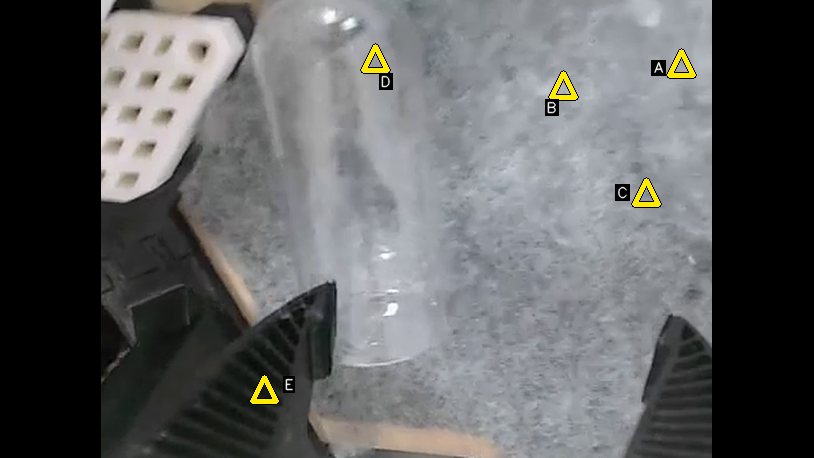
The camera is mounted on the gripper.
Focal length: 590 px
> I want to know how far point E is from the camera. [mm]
approx. 100 millimetres
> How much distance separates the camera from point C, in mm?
approx. 181 millimetres
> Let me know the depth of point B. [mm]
approx. 170 millimetres
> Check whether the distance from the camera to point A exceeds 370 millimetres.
no
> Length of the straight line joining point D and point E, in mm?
approx. 103 millimetres
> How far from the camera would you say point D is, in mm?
approx. 168 millimetres
